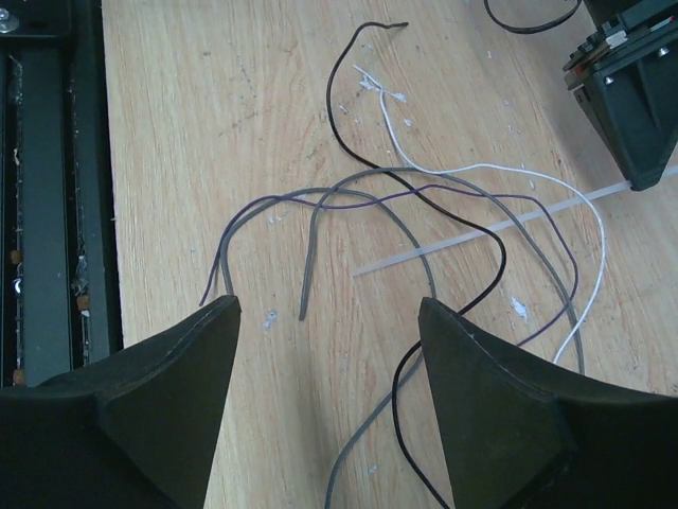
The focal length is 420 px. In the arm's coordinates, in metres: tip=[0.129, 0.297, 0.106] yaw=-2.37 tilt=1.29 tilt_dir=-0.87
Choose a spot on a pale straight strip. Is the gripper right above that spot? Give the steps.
Pale straight strip: pixel (616, 188)
Where the gripper would land: (296, 355)
Error right in the image ≈ 0.268 m
Error up in the image ≈ 0.151 m
Image right, in the arm's axes = (cos(yaw), sin(yaw)) = (cos(-2.37), sin(-2.37)) = (-0.717, -0.697)
Image up, in the arm's axes = (-sin(yaw), cos(yaw)) = (0.697, -0.717)
Move = error right · image right + error up · image up = 0.268 · (-0.717, -0.697) + 0.151 · (0.697, -0.717) = (-0.087, -0.295) m
Target = tip + move = (0.129, 0.297) + (-0.087, -0.295) = (0.042, 0.002) m
Distance to move = √((-0.087)² + (-0.295)²) = 0.308 m
Lined up (within 0.02 m)? 0.308 ≥ 0.02, so no
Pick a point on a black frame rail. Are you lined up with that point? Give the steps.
Black frame rail: pixel (59, 317)
Where the gripper would land: (296, 355)
Error right in the image ≈ -0.123 m
Error up in the image ≈ 0.014 m
Image right, in the arm's axes = (cos(yaw), sin(yaw)) = (cos(-2.37), sin(-2.37)) = (-0.717, -0.697)
Image up, in the arm's axes = (-sin(yaw), cos(yaw)) = (0.697, -0.717)
Move = error right · image right + error up · image up = -0.123 · (-0.717, -0.697) + 0.014 · (0.697, -0.717) = (0.098, 0.076) m
Target = tip + move = (0.129, 0.297) + (0.098, 0.076) = (0.227, 0.373) m
Distance to move = √(0.098² + 0.076²) = 0.124 m
Lined up (within 0.02 m)? 0.124 ≥ 0.02, so no
